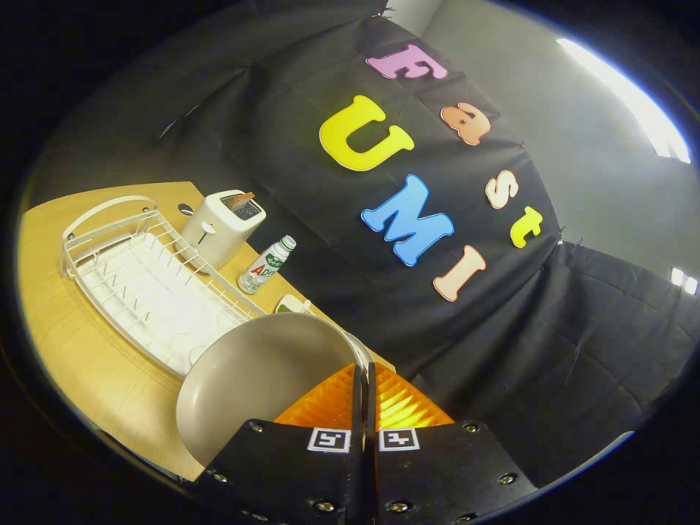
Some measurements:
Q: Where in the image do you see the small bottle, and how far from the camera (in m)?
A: (267, 263), 0.522 m
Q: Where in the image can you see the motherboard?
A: I can't tell, because I don't see any motherboard.
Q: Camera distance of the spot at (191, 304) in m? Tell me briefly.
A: Around 0.363 m.
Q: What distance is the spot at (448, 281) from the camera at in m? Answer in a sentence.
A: It's about 1.026 m away.
